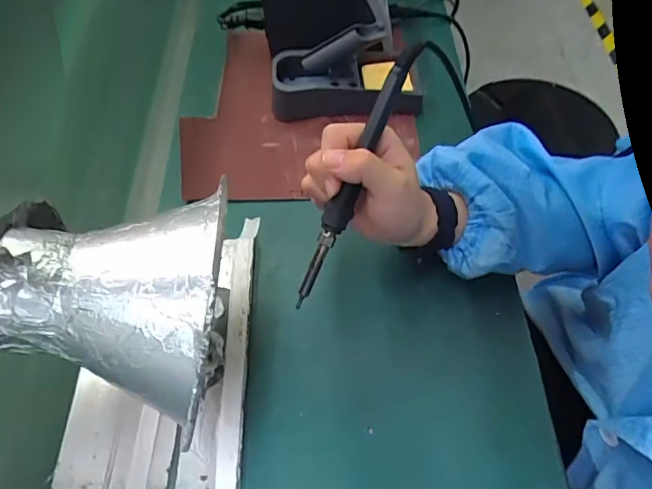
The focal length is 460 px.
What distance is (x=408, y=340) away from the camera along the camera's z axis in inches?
16.51

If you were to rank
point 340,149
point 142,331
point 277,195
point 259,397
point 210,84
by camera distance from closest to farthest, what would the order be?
point 142,331 → point 340,149 → point 259,397 → point 277,195 → point 210,84

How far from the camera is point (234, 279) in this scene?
428 millimetres

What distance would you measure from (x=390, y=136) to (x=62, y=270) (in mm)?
226

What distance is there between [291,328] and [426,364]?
4.86 inches

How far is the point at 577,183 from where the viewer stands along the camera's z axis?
1.393 feet

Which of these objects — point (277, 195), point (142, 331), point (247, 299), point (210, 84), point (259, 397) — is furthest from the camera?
point (210, 84)

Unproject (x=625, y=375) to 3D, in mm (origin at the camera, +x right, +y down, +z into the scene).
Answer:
(244, 107, 379)

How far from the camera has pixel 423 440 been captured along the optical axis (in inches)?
14.76

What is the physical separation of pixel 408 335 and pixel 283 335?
0.369ft

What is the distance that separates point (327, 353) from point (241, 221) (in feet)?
0.51

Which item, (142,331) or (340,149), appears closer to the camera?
(142,331)

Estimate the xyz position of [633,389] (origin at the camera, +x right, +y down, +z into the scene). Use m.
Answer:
(0.242, 0.114, 0.365)

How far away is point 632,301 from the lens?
374 millimetres

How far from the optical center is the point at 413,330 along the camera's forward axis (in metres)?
0.42

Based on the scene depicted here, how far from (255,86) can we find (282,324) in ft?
1.18

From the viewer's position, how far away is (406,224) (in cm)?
34.4

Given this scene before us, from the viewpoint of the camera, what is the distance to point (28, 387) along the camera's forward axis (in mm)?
379

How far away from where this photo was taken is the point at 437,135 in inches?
22.87

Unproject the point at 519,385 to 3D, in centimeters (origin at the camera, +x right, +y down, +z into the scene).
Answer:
(16.0, 11.6, 38.4)

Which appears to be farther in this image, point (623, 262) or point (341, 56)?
point (341, 56)

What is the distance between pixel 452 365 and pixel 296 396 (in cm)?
13.7

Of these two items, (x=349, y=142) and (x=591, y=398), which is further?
(x=591, y=398)
